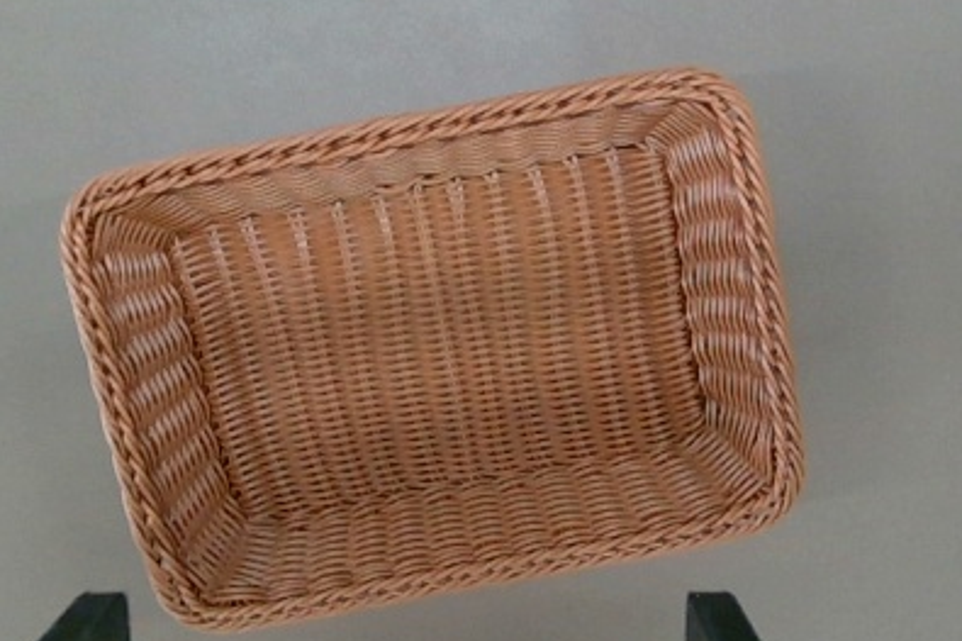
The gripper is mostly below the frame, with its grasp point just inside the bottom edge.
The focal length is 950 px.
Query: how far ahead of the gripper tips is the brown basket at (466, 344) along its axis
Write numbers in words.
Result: Thirty-three centimetres.
